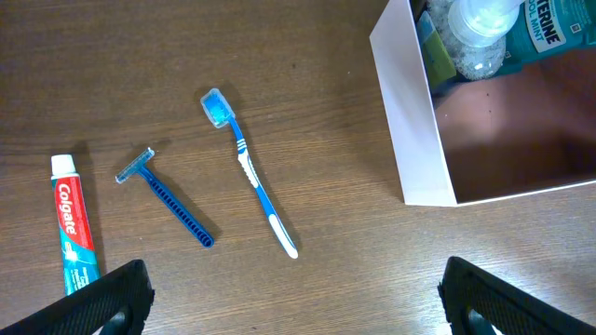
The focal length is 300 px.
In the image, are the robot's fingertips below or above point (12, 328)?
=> above
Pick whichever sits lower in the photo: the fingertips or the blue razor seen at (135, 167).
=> the fingertips
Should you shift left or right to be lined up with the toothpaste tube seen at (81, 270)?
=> left
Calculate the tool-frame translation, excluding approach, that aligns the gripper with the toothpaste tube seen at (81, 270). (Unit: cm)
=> left 20.4 centimeters, down 13.8 centimeters
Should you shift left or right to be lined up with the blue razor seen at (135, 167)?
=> left
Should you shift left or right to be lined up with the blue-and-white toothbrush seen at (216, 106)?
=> left
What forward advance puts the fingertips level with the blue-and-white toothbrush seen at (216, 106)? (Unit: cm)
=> approximately 23.1 centimeters
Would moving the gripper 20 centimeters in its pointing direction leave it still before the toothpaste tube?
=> no
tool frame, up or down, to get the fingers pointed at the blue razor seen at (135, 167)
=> down
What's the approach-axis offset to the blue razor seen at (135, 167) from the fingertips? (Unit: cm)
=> approximately 19.5 centimeters
